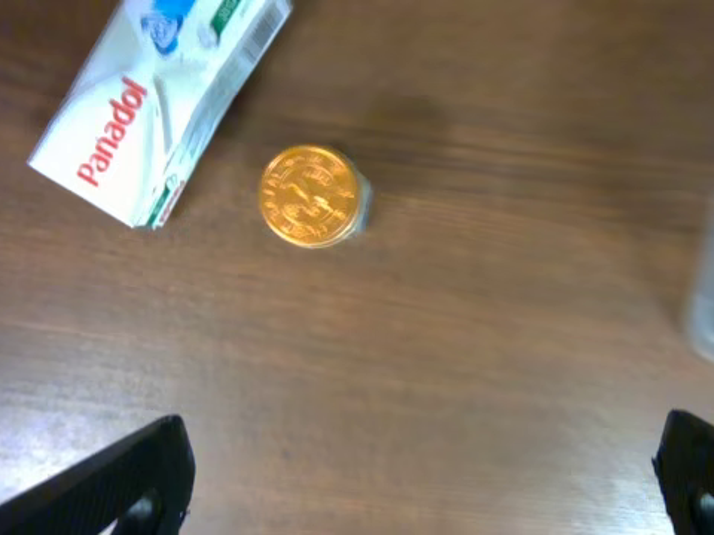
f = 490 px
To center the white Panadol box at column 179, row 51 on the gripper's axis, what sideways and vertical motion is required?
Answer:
left 10.4 centimeters, up 6.6 centimeters
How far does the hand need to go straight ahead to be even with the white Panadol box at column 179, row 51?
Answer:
14.8 centimeters
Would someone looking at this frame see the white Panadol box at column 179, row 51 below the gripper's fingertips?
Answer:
no
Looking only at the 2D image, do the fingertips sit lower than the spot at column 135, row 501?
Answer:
no
